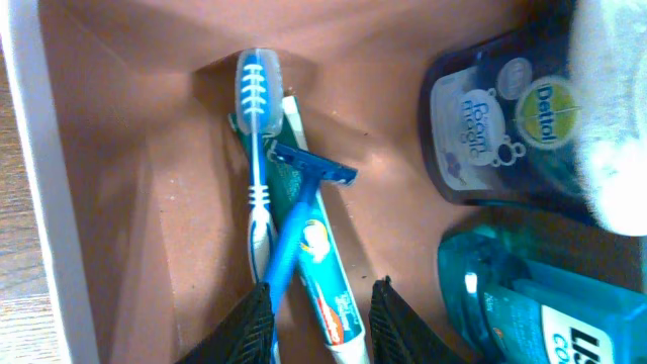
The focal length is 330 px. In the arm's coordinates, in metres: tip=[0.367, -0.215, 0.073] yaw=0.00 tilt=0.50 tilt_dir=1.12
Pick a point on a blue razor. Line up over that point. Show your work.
Blue razor: at (319, 170)
Going straight down, the gripper lands at: (294, 257)
Offset right in the picture ~ 0.012 m
Offset up in the picture ~ 0.039 m
Picture right, in the arm's axes = (cos(yaw), sin(yaw)) = (cos(0.00), sin(0.00)) = (1.000, 0.000)
Picture up, in the arm's axes = (-sin(yaw), cos(yaw)) = (0.000, 1.000)
Move = offset right * picture right + offset up * picture up = 0.012 * (1.000, 0.000) + 0.039 * (0.000, 1.000) = (0.012, 0.039) m
Target = tip + move = (0.367, -0.215) + (0.012, 0.039) = (0.379, -0.176) m
Distance to move = sqrt(0.012**2 + 0.039**2) = 0.041 m
Already lined up (within 0.02 m)? 0.041 >= 0.02, so no
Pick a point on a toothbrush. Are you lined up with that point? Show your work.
Toothbrush: at (259, 82)
Going straight down, the gripper lands at: (294, 257)
Offset right in the picture ~ -0.016 m
Offset up in the picture ~ 0.075 m
Picture right, in the arm's axes = (cos(yaw), sin(yaw)) = (cos(0.00), sin(0.00)) = (1.000, 0.000)
Picture up, in the arm's axes = (-sin(yaw), cos(yaw)) = (0.000, 1.000)
Move = offset right * picture right + offset up * picture up = -0.016 * (1.000, 0.000) + 0.075 * (0.000, 1.000) = (-0.016, 0.075) m
Target = tip + move = (0.367, -0.215) + (-0.016, 0.075) = (0.351, -0.140) m
Distance to move = sqrt((-0.016)**2 + 0.075**2) = 0.077 m
Lined up (within 0.02 m)? 0.077 >= 0.02, so no
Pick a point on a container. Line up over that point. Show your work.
Container: at (119, 65)
Going straight down, the gripper lands at: (294, 257)
Offset right in the picture ~ -0.070 m
Offset up in the picture ~ 0.078 m
Picture right, in the arm's axes = (cos(yaw), sin(yaw)) = (cos(0.00), sin(0.00)) = (1.000, 0.000)
Picture up, in the arm's axes = (-sin(yaw), cos(yaw)) = (0.000, 1.000)
Move = offset right * picture right + offset up * picture up = -0.070 * (1.000, 0.000) + 0.078 * (0.000, 1.000) = (-0.070, 0.078) m
Target = tip + move = (0.367, -0.215) + (-0.070, 0.078) = (0.297, -0.137) m
Distance to move = sqrt((-0.070)**2 + 0.078**2) = 0.105 m
Already lined up (within 0.02 m)? 0.105 >= 0.02, so no
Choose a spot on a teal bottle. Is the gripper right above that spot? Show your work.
Teal bottle: at (536, 313)
Going straight down, the gripper lands at: (294, 257)
Offset right in the picture ~ 0.090 m
Offset up in the picture ~ -0.017 m
Picture right, in the arm's axes = (cos(yaw), sin(yaw)) = (cos(0.00), sin(0.00)) = (1.000, 0.000)
Picture up, in the arm's axes = (-sin(yaw), cos(yaw)) = (0.000, 1.000)
Move = offset right * picture right + offset up * picture up = 0.090 * (1.000, 0.000) + (-0.017) * (0.000, 1.000) = (0.090, -0.017) m
Target = tip + move = (0.367, -0.215) + (0.090, -0.017) = (0.457, -0.232) m
Distance to move = sqrt(0.090**2 + (-0.017)**2) = 0.092 m
Lined up (within 0.02 m)? 0.092 >= 0.02, so no
